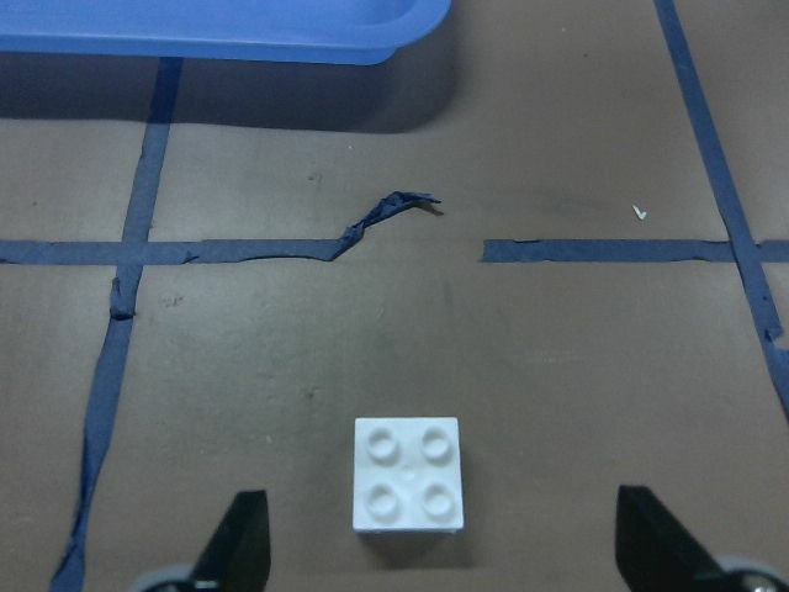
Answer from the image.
Q: Is it more than 30 cm in a straight line from the gripper's fingertips to the blue tray at x=335, y=31?
A. Yes B. No
A: B. No
Q: Picture-wise, does getting the blue tray at x=335, y=31 to the block at x=407, y=456 require moving it down or up?
A. down B. up
A: A. down
Q: Moving the gripper 3 cm ahead, are its fingertips carried past the block at x=407, y=456?
A. Yes B. No
A: A. Yes
